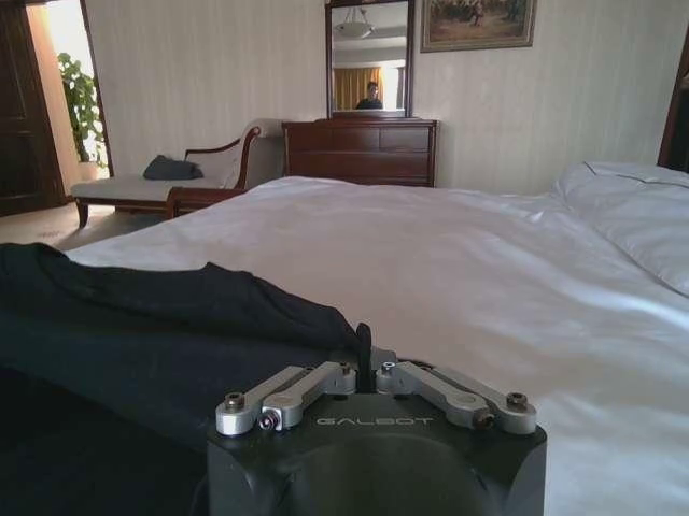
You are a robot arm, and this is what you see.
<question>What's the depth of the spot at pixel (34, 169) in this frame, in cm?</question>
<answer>428.0 cm.</answer>
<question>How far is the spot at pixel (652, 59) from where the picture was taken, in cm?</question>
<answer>284.9 cm.</answer>
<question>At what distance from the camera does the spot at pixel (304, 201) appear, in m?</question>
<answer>1.249 m.</answer>
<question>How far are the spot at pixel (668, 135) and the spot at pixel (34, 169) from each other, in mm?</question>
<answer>5553 mm.</answer>
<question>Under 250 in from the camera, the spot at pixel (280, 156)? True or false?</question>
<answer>True.</answer>
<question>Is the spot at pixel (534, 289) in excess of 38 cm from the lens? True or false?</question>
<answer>True.</answer>
